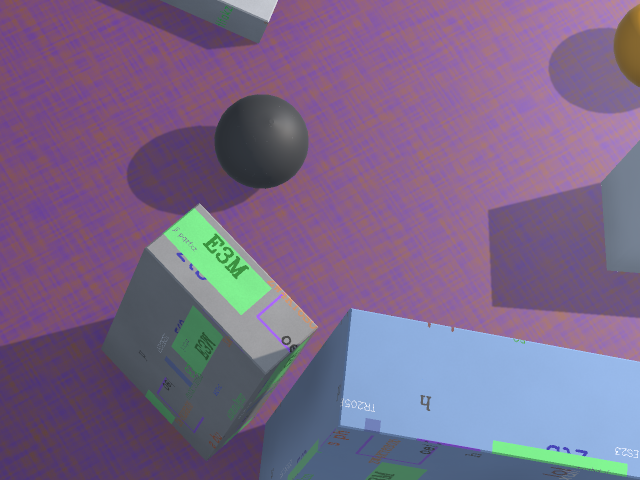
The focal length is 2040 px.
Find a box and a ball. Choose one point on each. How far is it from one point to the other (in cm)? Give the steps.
Box: pixel (205, 331), depth ~ 104.6 cm
Ball: pixel (261, 141), depth ~ 119.4 cm
Offset across the image ~ 10.8 cm
Depth offset = 119.4 - 104.6 = 14.8 cm
Total distance = sqrt(offset across the image**2 + depth offset**2) = sqrt(10.8**2 + 14.8**2) = 18.3 cm
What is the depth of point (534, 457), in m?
1.000
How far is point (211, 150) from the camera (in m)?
1.244
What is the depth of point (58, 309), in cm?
118.3
